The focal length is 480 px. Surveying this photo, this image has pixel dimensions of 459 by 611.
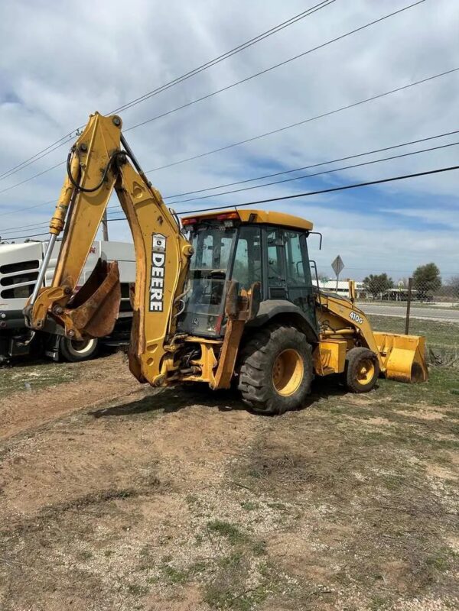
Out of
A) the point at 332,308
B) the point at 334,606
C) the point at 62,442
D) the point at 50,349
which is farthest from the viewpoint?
the point at 50,349

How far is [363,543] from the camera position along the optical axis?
11.0 feet

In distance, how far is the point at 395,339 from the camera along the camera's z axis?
8828 millimetres

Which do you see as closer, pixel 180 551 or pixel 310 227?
pixel 180 551

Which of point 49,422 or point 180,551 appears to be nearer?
point 180,551

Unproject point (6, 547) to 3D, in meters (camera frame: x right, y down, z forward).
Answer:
(-1.49, 1.62, 3.20)

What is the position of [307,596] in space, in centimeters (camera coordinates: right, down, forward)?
(45, 170, 280)

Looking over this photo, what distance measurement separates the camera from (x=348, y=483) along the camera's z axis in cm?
432

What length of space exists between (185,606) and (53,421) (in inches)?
151

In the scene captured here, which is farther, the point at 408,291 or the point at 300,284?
the point at 408,291

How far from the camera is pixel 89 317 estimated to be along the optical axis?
17.3ft

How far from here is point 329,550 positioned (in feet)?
10.7

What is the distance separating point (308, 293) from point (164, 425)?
9.58 feet

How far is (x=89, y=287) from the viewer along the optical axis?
18.7ft

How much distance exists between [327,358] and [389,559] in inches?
168

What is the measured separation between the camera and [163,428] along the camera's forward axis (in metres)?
5.61

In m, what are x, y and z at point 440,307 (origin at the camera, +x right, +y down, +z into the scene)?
(15.80, 0.14, 36.03)

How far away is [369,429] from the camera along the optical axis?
5883mm

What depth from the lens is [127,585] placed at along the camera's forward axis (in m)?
2.89

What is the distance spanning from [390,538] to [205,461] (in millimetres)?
1904

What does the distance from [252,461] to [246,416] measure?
1465mm

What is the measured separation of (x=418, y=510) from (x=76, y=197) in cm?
450

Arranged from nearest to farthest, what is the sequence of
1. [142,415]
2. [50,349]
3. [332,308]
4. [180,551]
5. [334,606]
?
[334,606] → [180,551] → [142,415] → [332,308] → [50,349]
